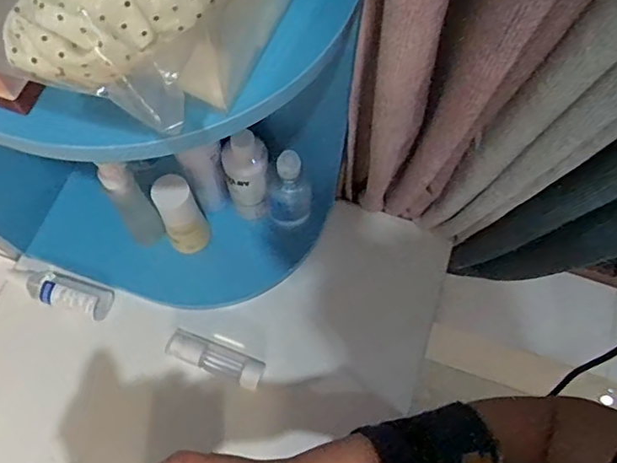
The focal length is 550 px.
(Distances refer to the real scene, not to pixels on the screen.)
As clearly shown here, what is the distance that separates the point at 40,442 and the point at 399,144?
52.6 centimetres

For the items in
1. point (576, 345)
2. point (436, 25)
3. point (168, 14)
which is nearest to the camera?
point (168, 14)

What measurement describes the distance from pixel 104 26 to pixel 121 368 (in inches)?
20.83

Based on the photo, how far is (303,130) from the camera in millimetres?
610

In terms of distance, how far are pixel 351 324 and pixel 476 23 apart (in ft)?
1.501

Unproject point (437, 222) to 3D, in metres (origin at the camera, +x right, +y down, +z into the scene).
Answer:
(0.155, -0.011, 0.667)

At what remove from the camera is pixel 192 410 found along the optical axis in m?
0.659

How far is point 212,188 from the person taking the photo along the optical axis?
2.224 ft

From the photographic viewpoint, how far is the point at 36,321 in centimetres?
65.1

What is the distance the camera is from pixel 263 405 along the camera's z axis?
0.648 meters

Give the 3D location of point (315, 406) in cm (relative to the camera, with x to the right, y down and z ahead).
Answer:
(0.8, 20.6, 64.6)

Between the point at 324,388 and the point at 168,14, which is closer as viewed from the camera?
the point at 168,14

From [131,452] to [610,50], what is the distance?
628mm

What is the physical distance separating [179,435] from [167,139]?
1.466ft

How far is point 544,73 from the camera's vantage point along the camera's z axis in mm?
353

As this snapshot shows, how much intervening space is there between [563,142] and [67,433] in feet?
1.987

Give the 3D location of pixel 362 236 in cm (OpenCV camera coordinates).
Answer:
(7.3, 0.7, 74.2)

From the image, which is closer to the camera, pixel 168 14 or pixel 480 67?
pixel 168 14

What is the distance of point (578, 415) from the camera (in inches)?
16.07

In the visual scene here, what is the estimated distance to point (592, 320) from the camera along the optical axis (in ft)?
3.503

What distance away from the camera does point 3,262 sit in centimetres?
72.0

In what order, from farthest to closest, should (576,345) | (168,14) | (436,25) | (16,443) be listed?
(576,345)
(16,443)
(436,25)
(168,14)

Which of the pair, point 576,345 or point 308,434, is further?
point 576,345
